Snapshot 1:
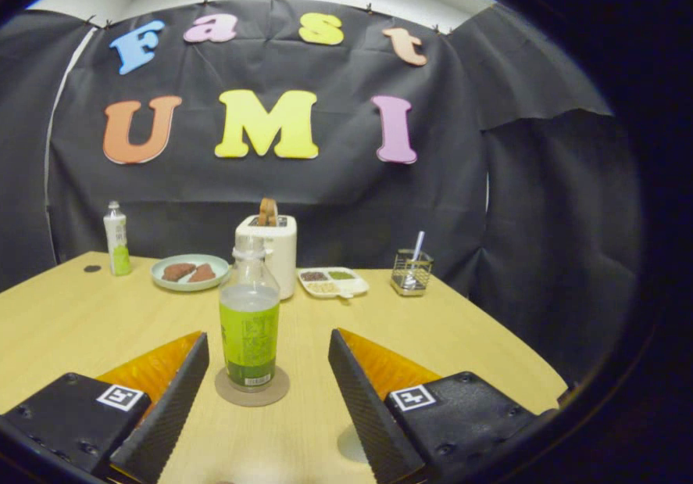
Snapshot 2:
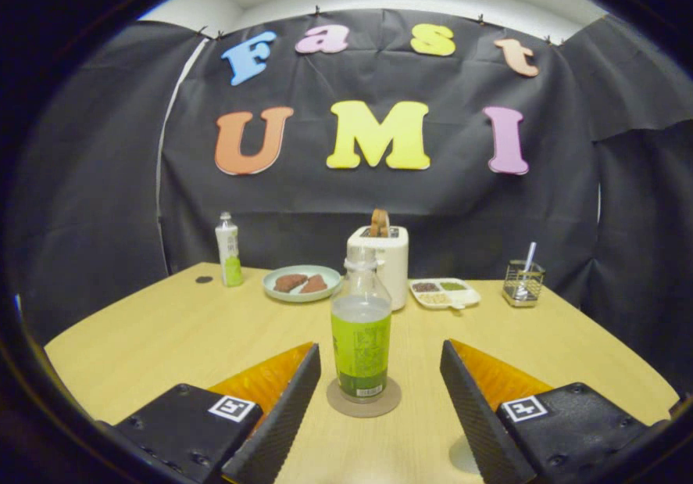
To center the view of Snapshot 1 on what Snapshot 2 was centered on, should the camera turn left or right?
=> left
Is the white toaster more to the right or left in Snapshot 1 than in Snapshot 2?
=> left
